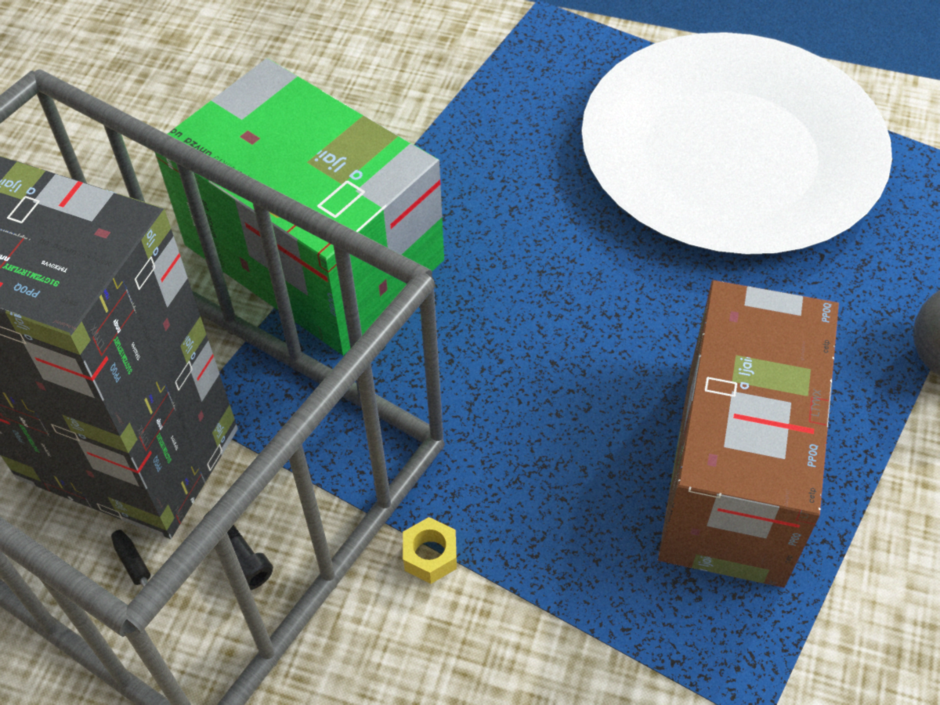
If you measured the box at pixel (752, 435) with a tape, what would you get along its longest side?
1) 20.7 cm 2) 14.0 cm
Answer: 2
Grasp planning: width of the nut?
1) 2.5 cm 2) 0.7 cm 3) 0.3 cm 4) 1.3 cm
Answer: 1
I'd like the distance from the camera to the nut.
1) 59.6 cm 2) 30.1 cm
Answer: 1
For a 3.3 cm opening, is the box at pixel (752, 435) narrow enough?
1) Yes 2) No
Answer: 2
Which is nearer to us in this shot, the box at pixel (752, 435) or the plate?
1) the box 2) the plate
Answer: 1
